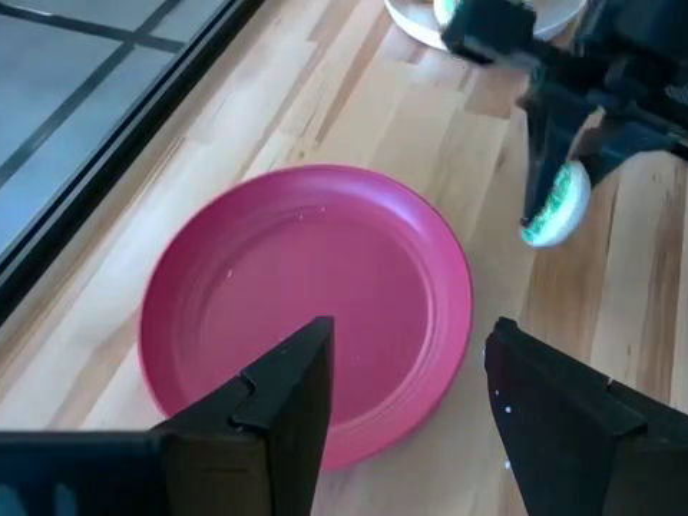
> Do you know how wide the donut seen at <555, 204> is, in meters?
0.021
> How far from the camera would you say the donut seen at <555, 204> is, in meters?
0.246
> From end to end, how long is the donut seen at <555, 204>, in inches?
1.9
